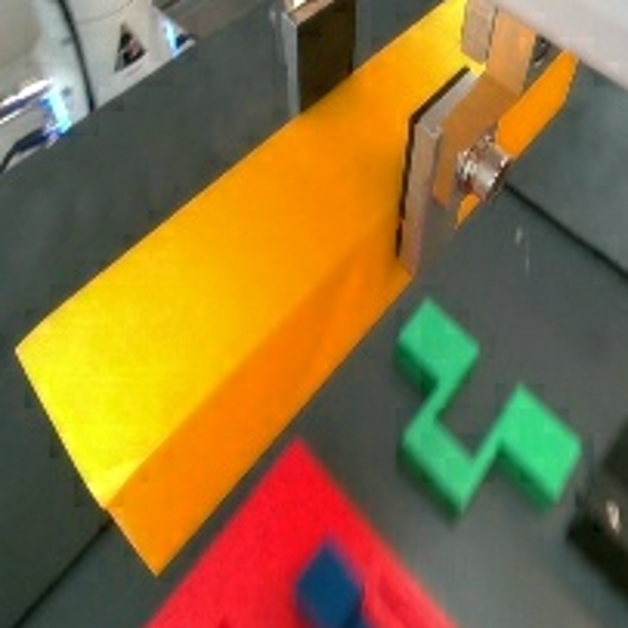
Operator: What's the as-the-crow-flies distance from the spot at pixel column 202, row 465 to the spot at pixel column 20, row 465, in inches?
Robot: 12.4in
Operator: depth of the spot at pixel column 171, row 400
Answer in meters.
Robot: 0.108m
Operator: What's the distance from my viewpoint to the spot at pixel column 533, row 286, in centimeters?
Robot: 49.7cm
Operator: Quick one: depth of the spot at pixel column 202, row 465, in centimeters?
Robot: 11.8cm
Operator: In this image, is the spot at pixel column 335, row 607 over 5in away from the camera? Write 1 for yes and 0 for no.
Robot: 1
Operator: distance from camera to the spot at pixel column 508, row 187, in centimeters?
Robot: 55.9cm
